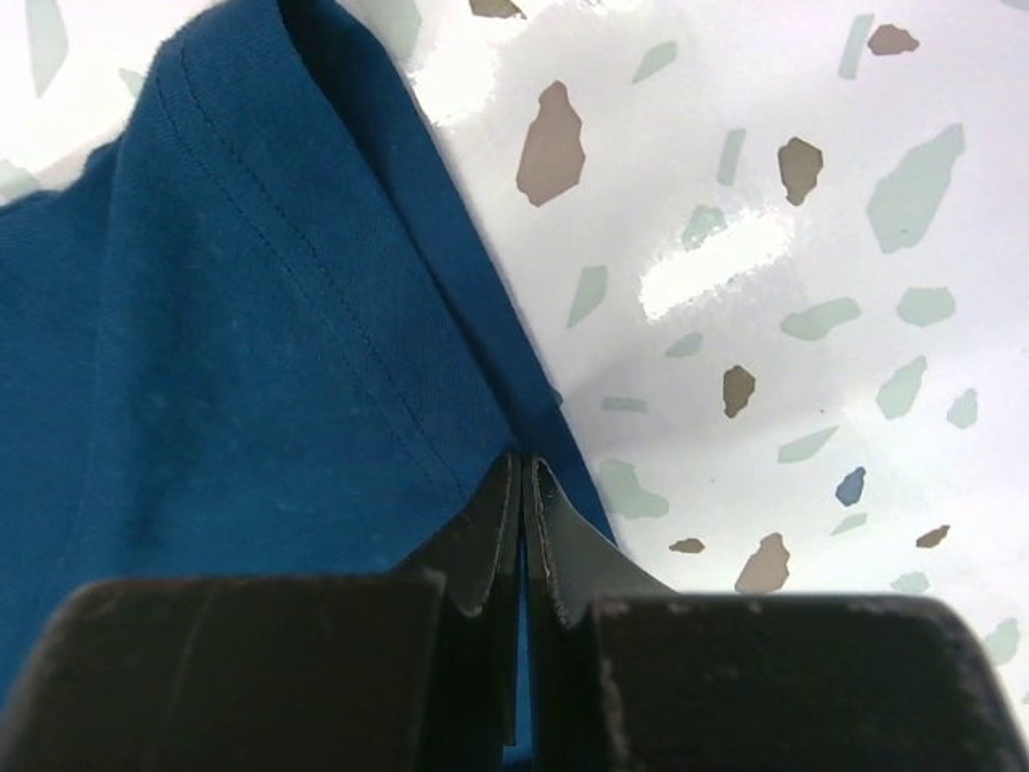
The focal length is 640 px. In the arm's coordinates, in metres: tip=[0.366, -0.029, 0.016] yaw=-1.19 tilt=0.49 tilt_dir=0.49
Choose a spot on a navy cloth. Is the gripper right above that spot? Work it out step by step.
Navy cloth: at (269, 369)
Spot straight below the gripper: (523, 457)
Gap right in the picture ≈ -0.055 m
Gap up in the picture ≈ 0.026 m
Picture right, in the arm's axes = (cos(yaw), sin(yaw)) = (cos(-1.19), sin(-1.19)) = (0.372, -0.928)
Picture up, in the arm's axes = (-sin(yaw), cos(yaw)) = (0.928, 0.372)
Move = gap right · picture right + gap up · picture up = -0.055 · (0.372, -0.928) + 0.026 · (0.928, 0.372) = (0.004, 0.061) m
Goal = tip + move = (0.366, -0.029) + (0.004, 0.061) = (0.370, 0.032) m
Distance to move = √(0.004² + 0.061²) = 0.061 m
Lined up (within 0.02 m)? 0.061 ≥ 0.02, so no
